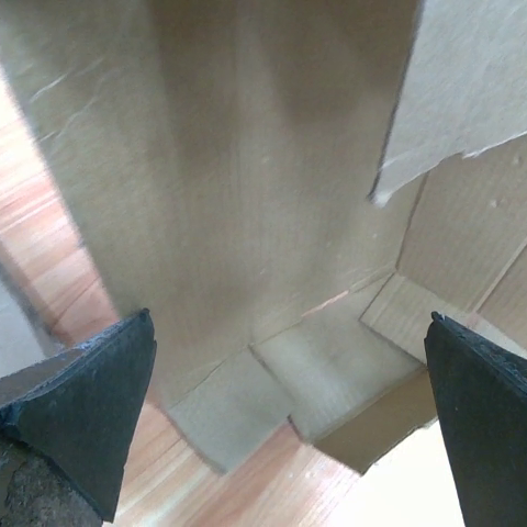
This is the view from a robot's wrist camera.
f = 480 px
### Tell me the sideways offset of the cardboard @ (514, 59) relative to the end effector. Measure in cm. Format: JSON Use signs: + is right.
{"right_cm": 4.0}

